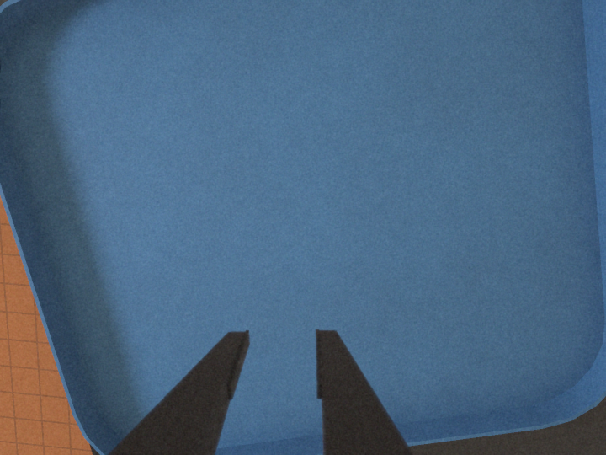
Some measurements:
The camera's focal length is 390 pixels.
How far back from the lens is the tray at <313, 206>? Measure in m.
0.215 m

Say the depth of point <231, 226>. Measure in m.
0.220 m

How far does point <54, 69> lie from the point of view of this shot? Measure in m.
0.209 m

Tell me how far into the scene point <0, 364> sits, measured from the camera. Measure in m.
0.248 m

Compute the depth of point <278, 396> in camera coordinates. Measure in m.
0.237 m

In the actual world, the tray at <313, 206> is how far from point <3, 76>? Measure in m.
0.180 m

